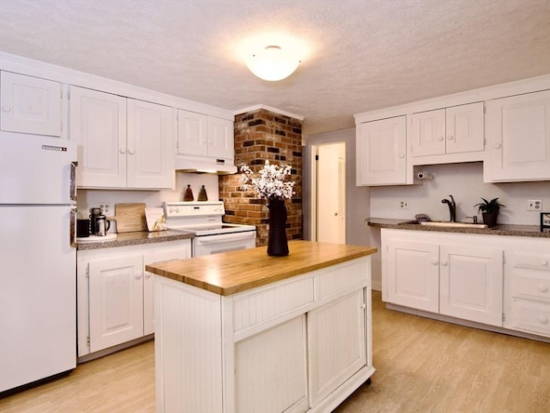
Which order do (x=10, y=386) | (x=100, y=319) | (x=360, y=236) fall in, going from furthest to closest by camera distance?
(x=360, y=236) → (x=100, y=319) → (x=10, y=386)

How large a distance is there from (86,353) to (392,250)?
9.40 feet

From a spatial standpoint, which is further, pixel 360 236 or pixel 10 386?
pixel 360 236

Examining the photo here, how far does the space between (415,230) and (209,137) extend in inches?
92.6

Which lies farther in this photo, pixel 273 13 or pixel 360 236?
pixel 360 236

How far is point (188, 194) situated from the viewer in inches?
143

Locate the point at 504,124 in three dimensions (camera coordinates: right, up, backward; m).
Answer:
(2.05, 0.73, -2.89)

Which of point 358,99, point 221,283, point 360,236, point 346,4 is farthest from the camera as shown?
point 360,236

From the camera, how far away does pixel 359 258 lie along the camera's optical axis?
2036 mm

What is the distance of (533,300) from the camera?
264cm

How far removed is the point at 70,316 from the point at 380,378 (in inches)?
85.0

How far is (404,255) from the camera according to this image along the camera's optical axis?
332cm

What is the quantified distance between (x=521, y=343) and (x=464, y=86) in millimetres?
2251

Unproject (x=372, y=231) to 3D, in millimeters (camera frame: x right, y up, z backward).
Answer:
(1286, -327, -4305)

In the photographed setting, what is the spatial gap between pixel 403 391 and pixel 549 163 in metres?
2.22

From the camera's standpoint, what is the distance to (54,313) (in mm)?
2183

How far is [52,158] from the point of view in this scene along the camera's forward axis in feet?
7.07

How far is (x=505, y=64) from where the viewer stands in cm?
246

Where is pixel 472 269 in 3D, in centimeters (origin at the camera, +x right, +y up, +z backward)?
(178, -57, -292)

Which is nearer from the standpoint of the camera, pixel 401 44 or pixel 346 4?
pixel 346 4

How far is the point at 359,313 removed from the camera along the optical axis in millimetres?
2064

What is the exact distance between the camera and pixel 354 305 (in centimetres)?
203

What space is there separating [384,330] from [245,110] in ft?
8.66
